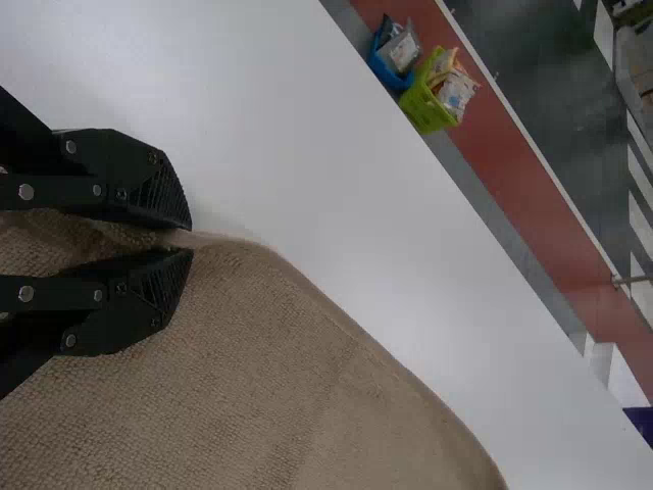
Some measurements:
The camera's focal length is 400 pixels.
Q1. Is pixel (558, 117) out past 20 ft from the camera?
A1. No

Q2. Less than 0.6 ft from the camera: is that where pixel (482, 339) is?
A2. No

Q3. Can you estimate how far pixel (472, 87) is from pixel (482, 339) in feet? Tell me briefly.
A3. As the crow flies, pixel (482, 339) to pixel (472, 87) is 5 ft.

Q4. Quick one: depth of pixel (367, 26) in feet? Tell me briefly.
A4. The distance between the lens and pixel (367, 26) is 6 ft.

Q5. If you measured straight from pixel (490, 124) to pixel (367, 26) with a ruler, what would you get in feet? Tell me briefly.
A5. The distance separating pixel (490, 124) and pixel (367, 26) is roughly 3 ft.

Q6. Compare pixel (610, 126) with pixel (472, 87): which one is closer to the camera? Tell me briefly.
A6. Between pixel (610, 126) and pixel (472, 87), the one that comes first in depth is pixel (472, 87).

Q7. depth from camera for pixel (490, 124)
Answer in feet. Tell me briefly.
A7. In this image, the depth of pixel (490, 124) is roughly 8 ft.

